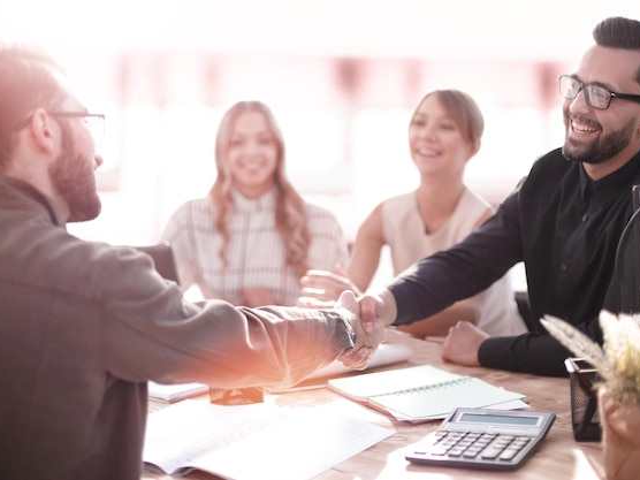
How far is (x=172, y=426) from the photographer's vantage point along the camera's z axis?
1.37m

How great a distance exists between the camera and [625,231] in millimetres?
1293

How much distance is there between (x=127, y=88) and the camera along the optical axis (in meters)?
5.32

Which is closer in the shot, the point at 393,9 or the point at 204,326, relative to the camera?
the point at 204,326

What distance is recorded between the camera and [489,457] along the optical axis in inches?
44.6

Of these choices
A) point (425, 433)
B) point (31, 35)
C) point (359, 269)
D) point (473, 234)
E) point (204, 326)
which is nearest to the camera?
point (204, 326)

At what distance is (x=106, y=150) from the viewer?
525 centimetres

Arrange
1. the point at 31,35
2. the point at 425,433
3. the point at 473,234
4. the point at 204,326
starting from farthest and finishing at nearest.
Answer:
the point at 31,35
the point at 473,234
the point at 425,433
the point at 204,326

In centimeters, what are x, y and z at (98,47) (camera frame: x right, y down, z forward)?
(-152, -132, 524)

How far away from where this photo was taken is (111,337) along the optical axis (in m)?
0.92

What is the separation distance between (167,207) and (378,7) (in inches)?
79.4

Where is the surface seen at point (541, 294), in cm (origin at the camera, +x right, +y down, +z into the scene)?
(61, 15, 210)

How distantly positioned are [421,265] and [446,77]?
3.64m

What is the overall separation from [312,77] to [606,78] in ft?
11.9

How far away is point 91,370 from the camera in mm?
925

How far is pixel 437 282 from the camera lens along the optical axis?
7.04ft

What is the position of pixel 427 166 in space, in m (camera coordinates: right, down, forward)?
(0.41, -0.28, 2.93)

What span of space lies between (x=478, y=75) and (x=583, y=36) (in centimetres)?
79

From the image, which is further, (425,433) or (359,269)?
(359,269)

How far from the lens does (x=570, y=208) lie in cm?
205

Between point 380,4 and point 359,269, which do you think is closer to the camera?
point 359,269

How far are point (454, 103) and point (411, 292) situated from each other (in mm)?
1097

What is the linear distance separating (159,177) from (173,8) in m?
1.14
